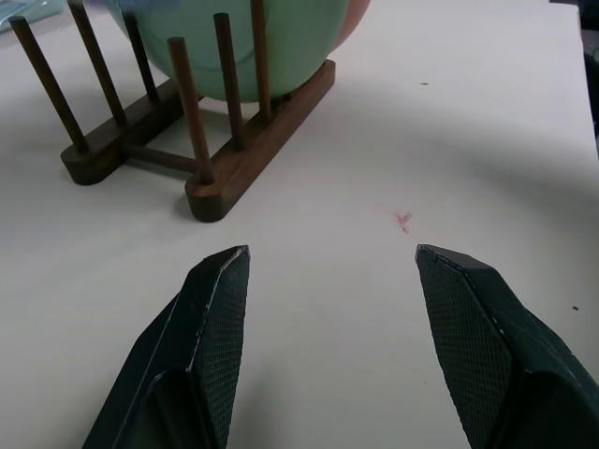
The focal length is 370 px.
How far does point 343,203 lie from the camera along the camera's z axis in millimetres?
227

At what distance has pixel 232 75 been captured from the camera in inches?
8.07

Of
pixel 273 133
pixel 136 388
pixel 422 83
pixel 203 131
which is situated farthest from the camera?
pixel 422 83

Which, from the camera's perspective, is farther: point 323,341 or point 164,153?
point 164,153

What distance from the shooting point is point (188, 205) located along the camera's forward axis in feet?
0.743

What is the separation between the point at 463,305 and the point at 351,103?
0.275 metres

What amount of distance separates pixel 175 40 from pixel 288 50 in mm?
89

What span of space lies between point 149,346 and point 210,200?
0.149 meters

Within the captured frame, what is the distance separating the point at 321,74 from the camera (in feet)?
1.060

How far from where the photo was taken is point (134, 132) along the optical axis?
0.863 feet

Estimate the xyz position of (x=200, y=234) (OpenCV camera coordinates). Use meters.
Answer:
(-0.056, 0.004, 0.208)

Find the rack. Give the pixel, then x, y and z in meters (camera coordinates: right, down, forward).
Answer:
(229, 163), at (-0.043, -0.040, 0.227)

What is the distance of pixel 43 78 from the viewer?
20.8 centimetres

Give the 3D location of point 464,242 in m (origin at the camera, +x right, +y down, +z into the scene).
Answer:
(0.090, 0.008, 0.201)

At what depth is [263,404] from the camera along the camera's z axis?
5.19 inches

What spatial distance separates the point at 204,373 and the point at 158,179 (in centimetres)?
20.7

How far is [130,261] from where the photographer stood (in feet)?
0.632

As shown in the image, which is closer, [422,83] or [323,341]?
[323,341]
